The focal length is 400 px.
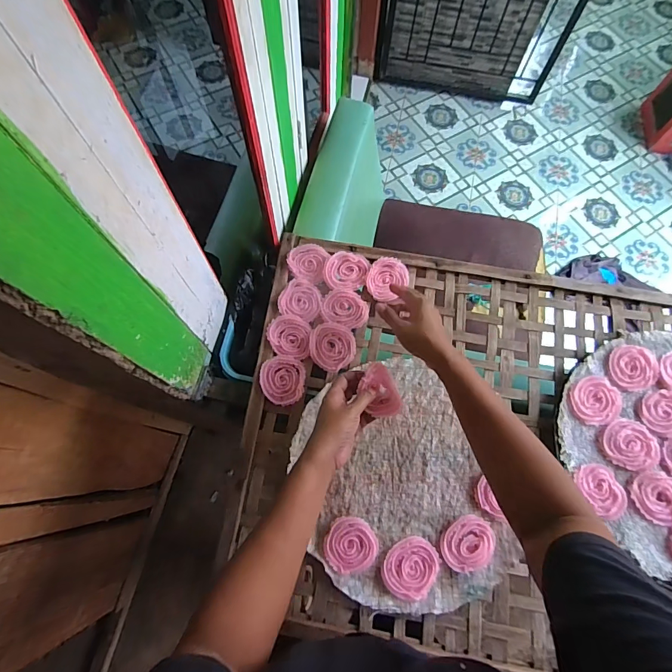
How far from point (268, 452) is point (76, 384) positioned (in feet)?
1.308

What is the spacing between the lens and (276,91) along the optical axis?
2.345 ft

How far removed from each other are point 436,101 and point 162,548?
2.474 meters

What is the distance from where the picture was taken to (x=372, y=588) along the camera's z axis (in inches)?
22.52

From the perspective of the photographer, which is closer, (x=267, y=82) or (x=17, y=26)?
(x=17, y=26)

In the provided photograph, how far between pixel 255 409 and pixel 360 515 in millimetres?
230

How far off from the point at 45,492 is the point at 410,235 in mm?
1165

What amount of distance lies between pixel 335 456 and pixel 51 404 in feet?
1.738

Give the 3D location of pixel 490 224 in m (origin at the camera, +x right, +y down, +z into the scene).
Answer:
(0.555, -0.402, 1.430)

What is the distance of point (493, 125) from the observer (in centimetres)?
218.1

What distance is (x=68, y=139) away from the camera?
29.7cm

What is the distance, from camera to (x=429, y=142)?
6.808ft

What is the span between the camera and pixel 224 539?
0.589m

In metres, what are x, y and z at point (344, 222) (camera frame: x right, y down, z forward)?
(0.021, -0.290, 1.013)

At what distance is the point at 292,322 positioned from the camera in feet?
2.228

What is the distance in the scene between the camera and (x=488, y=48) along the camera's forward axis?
1.977 m

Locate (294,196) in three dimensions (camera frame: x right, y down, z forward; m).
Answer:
(-0.107, -0.361, 1.030)

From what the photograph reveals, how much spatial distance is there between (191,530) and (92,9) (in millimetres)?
1428

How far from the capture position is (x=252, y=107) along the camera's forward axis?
63.0 centimetres

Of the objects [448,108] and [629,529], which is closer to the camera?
[629,529]

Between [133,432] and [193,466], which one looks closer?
[133,432]

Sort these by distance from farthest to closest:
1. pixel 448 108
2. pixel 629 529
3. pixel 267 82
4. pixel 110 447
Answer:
pixel 448 108
pixel 110 447
pixel 267 82
pixel 629 529

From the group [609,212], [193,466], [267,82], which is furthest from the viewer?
[609,212]
